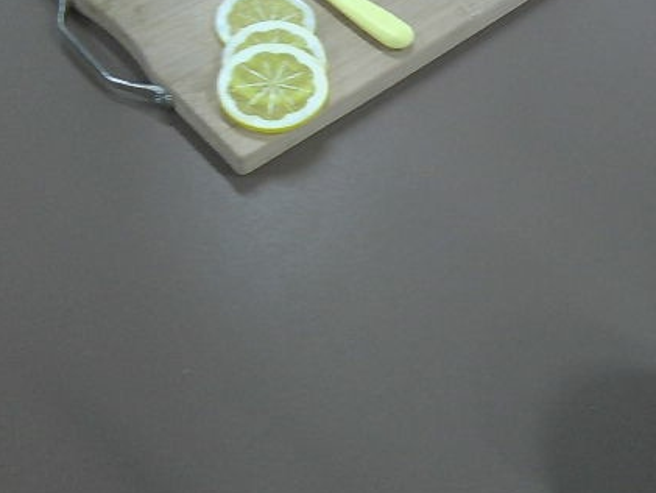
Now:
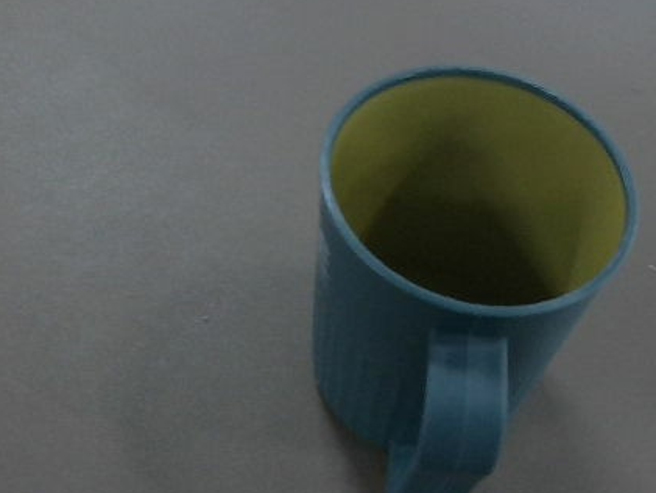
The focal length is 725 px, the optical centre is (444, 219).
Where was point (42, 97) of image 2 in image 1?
[448, 209]
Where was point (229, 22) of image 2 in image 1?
[565, 142]
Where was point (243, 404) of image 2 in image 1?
[627, 476]
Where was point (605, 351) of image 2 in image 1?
out of view
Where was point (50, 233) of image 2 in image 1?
[478, 328]
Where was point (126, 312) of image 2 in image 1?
[540, 397]
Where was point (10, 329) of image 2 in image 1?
[468, 404]
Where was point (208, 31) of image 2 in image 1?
[551, 151]
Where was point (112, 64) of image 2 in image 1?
[490, 180]
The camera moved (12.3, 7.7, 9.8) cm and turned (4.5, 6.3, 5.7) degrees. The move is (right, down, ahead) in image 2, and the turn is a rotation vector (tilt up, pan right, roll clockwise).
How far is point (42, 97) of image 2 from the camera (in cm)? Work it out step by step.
In image 1: (448, 209)
Lens distortion: small
With the camera's turn undone = (448, 209) rotated by (-4.5, -6.3, -5.7) degrees = (370, 270)
Disparity in x = 370 - 42 = 328 px
Pixels from centre = 370 - 444 = -74 px
Depth = (focal length * move right - pixels from centre * move ahead) / disparity = (725 * 12.3 - (-74) * 9.8) / 328 = (8917.5 - (-725.2)) / 328 = 9642.7 / 328 = 29.4 cm
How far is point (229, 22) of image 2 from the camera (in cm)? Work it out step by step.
In image 1: (565, 142)
Lens distortion: small
With the camera's turn undone = (565, 142) rotated by (-4.5, -6.3, -5.7) degrees = (479, 192)
Disparity in x = 479 - 229 = 250 px
Pixels from centre = 479 - 444 = 35 px
Depth = (focal length * move right - pixels from centre * move ahead) / disparity = (725 * 12.3 - 35 * 9.8) / 250 = (8917.5 - 343) / 250 = 8574.5 / 250 = 34.3 cm
